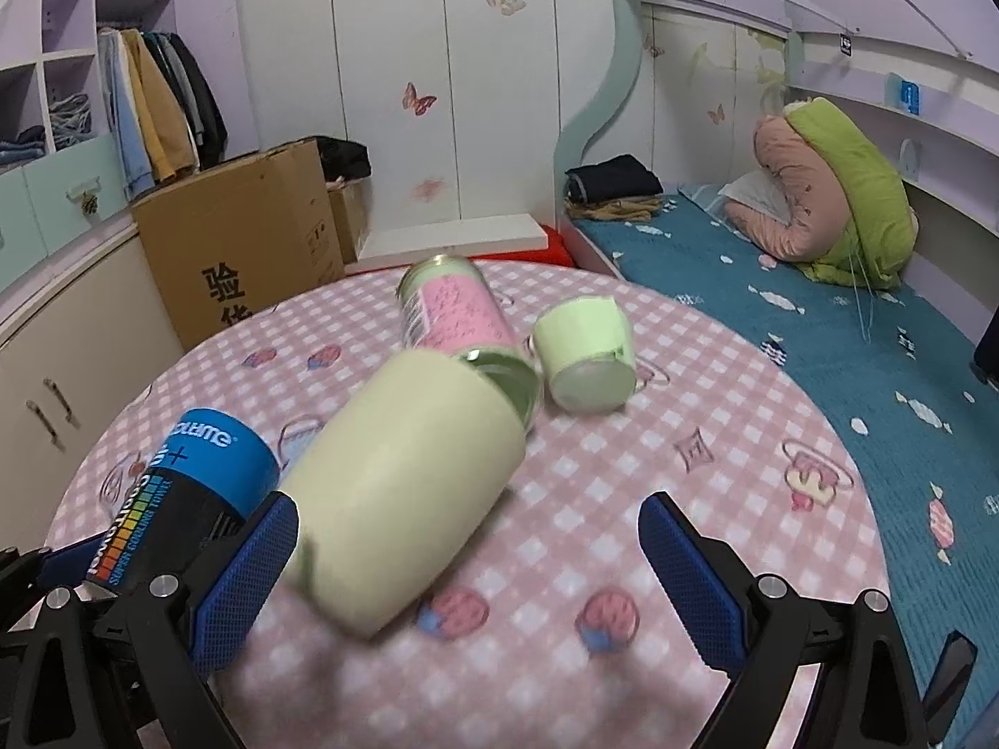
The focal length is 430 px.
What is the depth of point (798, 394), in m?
0.242
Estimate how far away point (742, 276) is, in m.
1.019
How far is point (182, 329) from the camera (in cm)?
102.7
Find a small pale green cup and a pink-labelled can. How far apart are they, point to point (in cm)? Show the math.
Small pale green cup: at (582, 342), depth ~ 23.0 cm
Pink-labelled can: at (450, 310), depth ~ 23.8 cm
Gap across the image ~ 7.4 cm
Depth gap = 23.8 - 23.0 = 0.8 cm
Total distance = sqrt(gap across the image**2 + depth gap**2) = sqrt(7.4**2 + 0.8**2) = 7.4 cm
